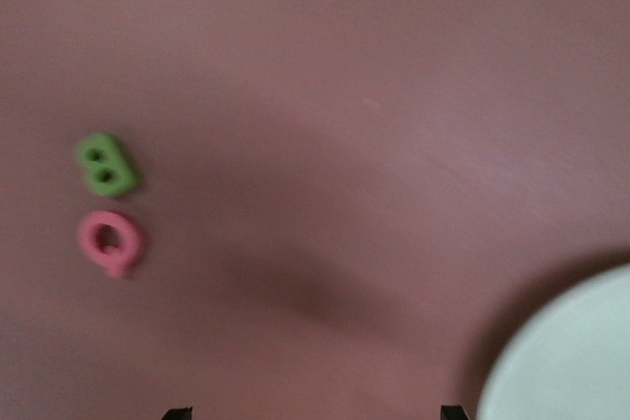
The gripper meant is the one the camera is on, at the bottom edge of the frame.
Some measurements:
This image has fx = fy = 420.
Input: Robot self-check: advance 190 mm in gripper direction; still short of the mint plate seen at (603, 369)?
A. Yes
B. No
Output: B.
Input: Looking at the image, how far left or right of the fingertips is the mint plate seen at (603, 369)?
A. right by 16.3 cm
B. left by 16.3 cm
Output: A.
